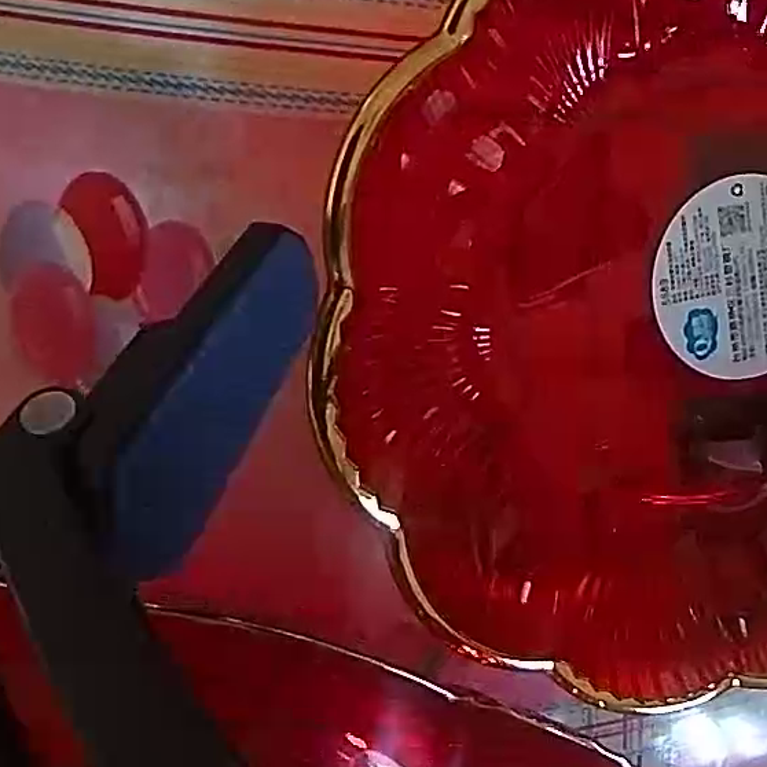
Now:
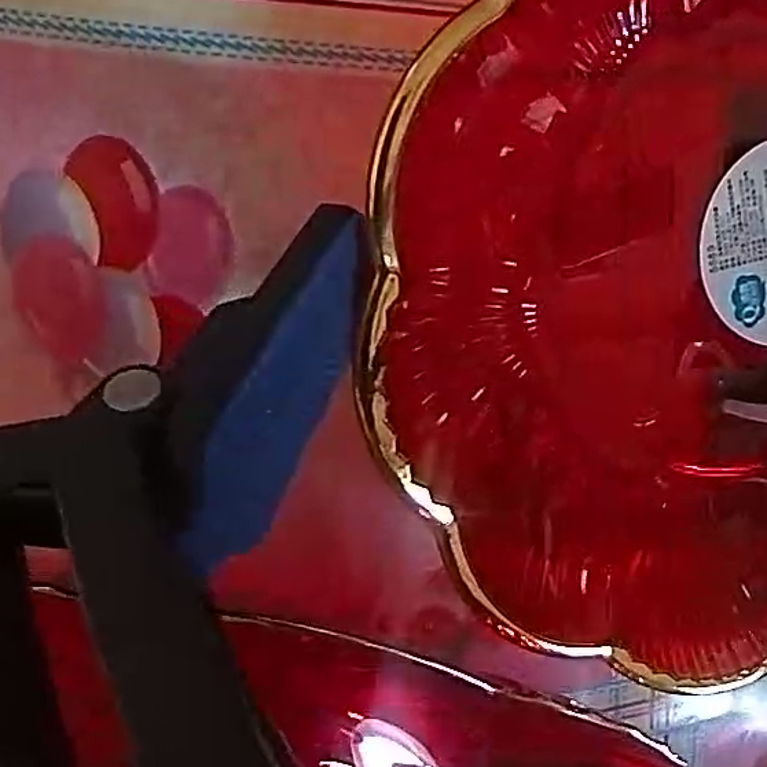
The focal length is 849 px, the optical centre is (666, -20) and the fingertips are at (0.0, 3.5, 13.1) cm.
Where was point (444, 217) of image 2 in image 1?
[396, 244]
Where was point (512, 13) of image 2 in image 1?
[463, 52]
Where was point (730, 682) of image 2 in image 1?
[676, 704]
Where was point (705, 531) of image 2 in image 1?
[657, 555]
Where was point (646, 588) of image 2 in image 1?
[594, 608]
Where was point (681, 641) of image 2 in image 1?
[626, 661]
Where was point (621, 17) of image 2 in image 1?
[577, 59]
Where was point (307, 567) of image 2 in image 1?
[284, 576]
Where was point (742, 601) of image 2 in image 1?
[689, 625]
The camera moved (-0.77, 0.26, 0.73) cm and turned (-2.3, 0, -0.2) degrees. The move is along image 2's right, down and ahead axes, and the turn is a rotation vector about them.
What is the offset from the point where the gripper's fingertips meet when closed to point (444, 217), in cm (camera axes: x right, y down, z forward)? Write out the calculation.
In image 1: (396, 244)
Lens distortion: too large to triangulate
Depth by eye ~ 11.8 cm
Right of the camera ~ -3.3 cm
Down from the camera ~ 3.5 cm
Offset = (right, down, depth) - fingertips = (-3.3, 3.5, 11.8) - (0.0, 3.5, 13.1) = (-3.3, 0.0, -1.3) cm
Between the fingers? maybe
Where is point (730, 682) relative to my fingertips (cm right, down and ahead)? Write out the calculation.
In image 1: (676, 704)
Lens distortion: too large to triangulate
Depth by eye ~ 11.5 cm
Right of the camera ~ 1.2 cm
Down from the camera ~ 12.8 cm
Offset = (right, down, depth) - fingertips = (1.2, 12.8, 11.5) - (0.0, 3.5, 13.1) = (1.2, 9.3, -1.6) cm
Between the fingers? no
